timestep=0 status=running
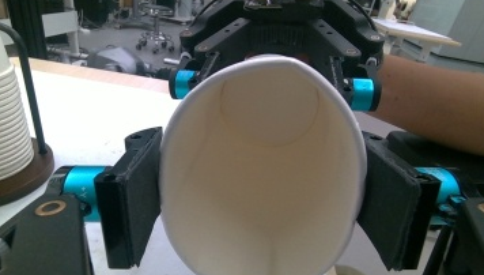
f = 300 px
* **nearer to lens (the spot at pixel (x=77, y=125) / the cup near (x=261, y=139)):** the cup near (x=261, y=139)
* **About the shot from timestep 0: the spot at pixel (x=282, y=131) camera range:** 13 centimeters
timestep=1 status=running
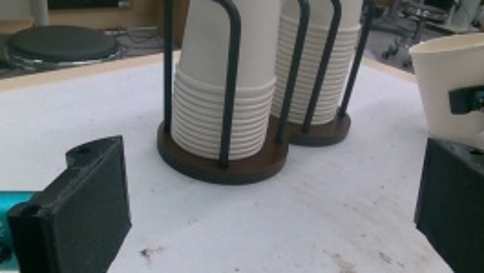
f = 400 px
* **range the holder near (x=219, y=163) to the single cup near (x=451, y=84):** 25 centimeters
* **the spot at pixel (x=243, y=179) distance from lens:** 29 centimeters
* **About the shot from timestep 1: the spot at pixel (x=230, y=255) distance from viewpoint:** 23 centimeters
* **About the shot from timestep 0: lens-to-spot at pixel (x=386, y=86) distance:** 29 centimeters
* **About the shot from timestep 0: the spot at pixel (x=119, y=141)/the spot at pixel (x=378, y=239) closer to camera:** the spot at pixel (x=378, y=239)
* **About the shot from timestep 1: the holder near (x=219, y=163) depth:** 28 centimeters
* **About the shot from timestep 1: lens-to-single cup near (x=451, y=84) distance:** 39 centimeters
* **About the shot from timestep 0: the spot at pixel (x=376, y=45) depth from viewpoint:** 16 centimeters
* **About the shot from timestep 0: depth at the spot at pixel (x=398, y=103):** 30 centimeters
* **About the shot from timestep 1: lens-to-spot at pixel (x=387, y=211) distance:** 29 centimeters
